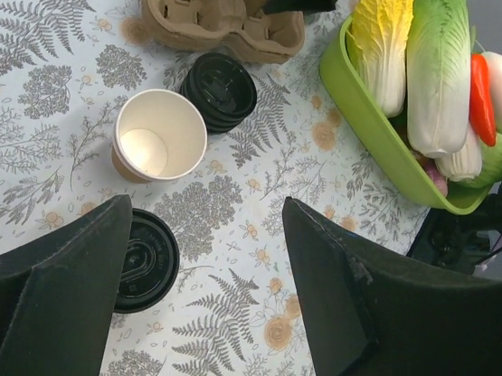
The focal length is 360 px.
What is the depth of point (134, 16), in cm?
46.2
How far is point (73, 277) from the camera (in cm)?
8.9
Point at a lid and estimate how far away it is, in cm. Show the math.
Location: (151, 258)
Opposite edges: (142, 310), (159, 219)
Size in pixels = sqrt((159 - 142)**2 + (310 - 219)**2) = 93 px
Physical size ~ 7.7 cm
Depth = focal length * physical size / size in pixels = 360 * 7.7 / 93 = 29.8 cm
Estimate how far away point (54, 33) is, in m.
0.415
